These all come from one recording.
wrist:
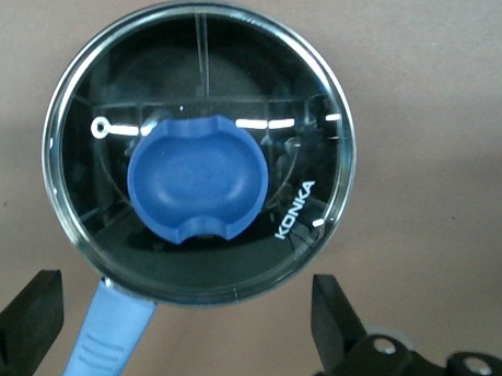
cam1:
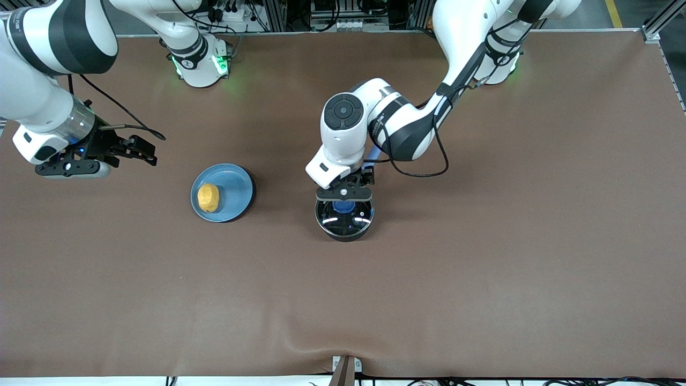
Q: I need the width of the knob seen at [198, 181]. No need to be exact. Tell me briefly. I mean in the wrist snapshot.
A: I'd estimate 6 cm.
